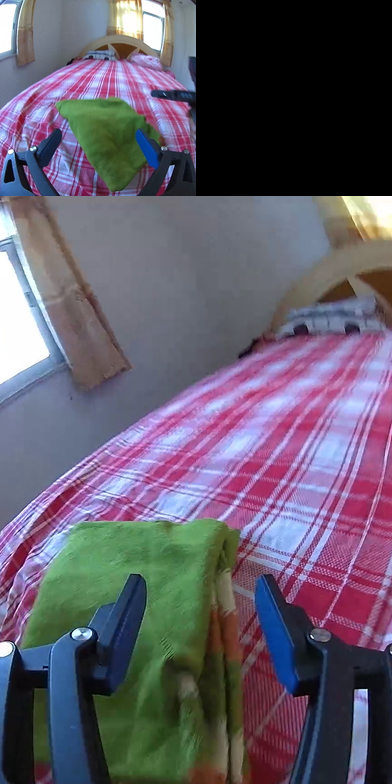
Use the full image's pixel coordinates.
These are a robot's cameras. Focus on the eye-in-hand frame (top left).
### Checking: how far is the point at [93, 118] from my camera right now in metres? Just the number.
0.212

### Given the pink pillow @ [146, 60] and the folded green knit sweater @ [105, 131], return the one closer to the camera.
folded green knit sweater

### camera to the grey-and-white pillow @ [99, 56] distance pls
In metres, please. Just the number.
1.509

